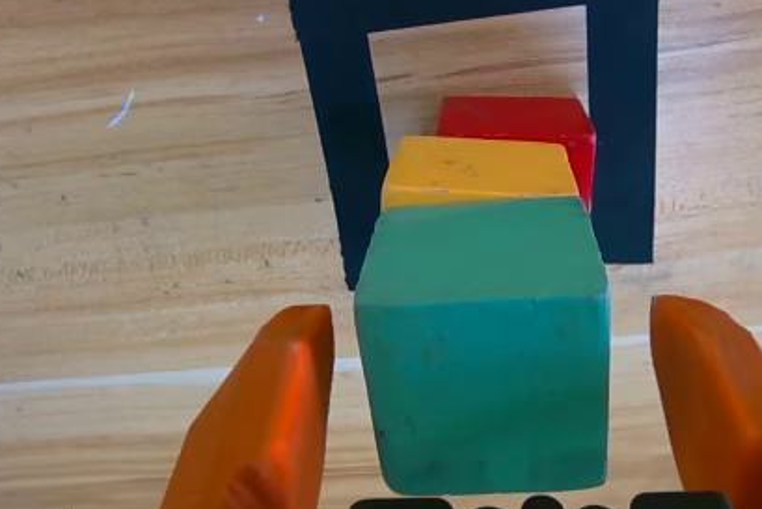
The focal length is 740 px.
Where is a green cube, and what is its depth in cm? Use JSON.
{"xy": [483, 299], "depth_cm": 11.1}
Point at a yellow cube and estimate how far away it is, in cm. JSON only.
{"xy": [435, 170], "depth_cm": 15.4}
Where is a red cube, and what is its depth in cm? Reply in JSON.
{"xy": [557, 122], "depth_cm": 19.4}
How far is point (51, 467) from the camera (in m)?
0.294
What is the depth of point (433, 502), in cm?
7.9
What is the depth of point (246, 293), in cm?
25.2
